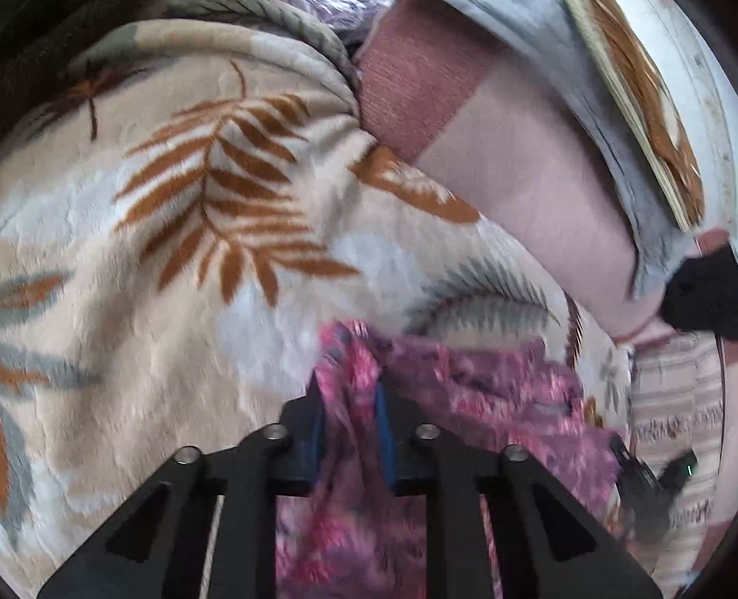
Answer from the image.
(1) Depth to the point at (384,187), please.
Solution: 188 millimetres
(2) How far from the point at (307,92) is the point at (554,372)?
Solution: 290 millimetres
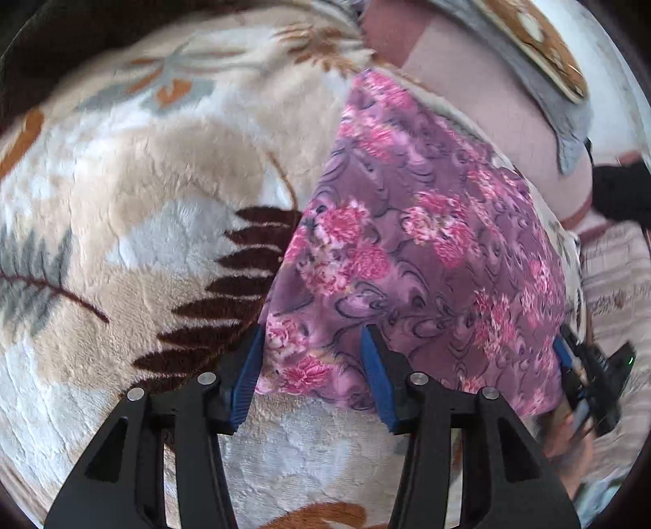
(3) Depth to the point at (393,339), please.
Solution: 116 millimetres
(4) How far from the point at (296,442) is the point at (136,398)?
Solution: 76 millimetres
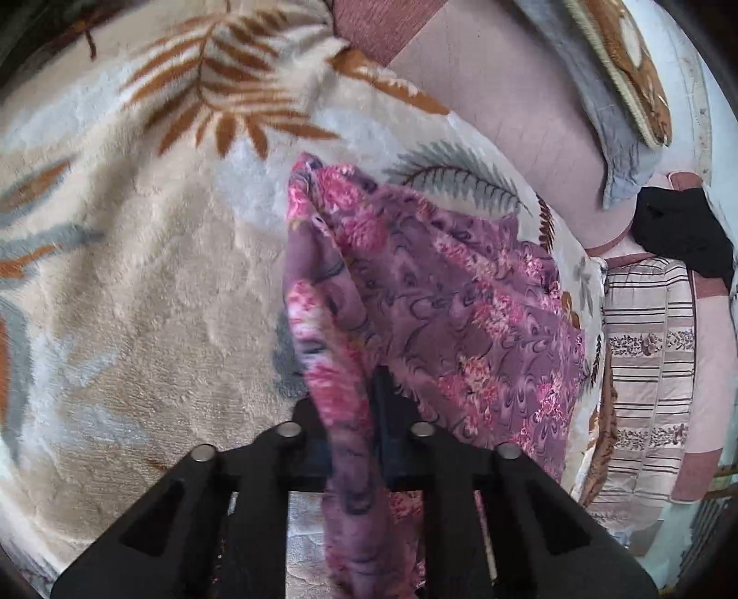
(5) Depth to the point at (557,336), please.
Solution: 240 millimetres
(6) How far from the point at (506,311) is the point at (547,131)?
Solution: 252 millimetres
